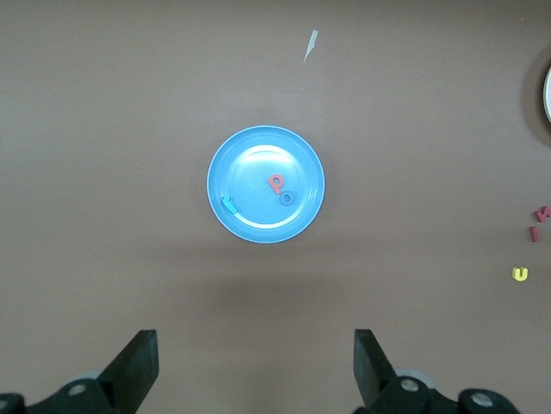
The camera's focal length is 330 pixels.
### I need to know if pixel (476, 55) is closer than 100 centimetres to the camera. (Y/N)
Y

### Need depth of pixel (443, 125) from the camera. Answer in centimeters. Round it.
The camera is 58 centimetres from pixel (443, 125).

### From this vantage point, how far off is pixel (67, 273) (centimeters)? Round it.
60 centimetres, roughly.

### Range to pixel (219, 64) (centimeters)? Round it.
Looks like 56 centimetres.

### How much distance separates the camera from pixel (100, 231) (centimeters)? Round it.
Its depth is about 59 centimetres.

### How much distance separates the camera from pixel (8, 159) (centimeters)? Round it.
Maybe 57 centimetres.

